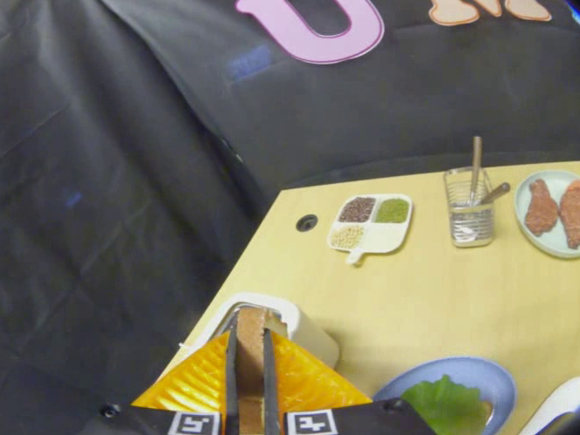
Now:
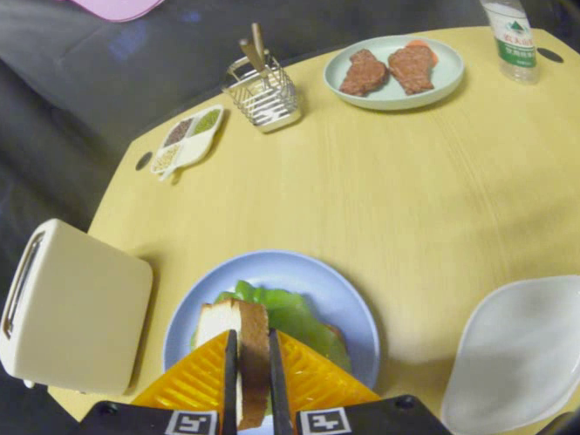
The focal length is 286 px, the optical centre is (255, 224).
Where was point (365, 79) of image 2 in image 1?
[543, 219]
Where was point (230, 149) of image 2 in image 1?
[420, 251]
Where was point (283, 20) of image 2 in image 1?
[471, 117]
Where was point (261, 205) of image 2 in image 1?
[452, 318]
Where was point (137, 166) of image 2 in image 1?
[297, 226]
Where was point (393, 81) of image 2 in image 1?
[559, 225]
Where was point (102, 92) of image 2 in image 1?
[268, 133]
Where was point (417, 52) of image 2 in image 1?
[579, 198]
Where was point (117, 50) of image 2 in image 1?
[296, 92]
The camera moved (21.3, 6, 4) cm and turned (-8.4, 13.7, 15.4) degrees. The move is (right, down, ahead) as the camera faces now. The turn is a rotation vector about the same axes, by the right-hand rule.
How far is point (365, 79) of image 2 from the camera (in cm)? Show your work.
In image 1: (543, 219)
Lens distortion: too large to triangulate
Depth ≈ 32.9 cm
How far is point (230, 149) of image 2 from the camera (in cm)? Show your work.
In image 1: (420, 251)
Lens distortion: too large to triangulate
Depth ≈ 44.6 cm
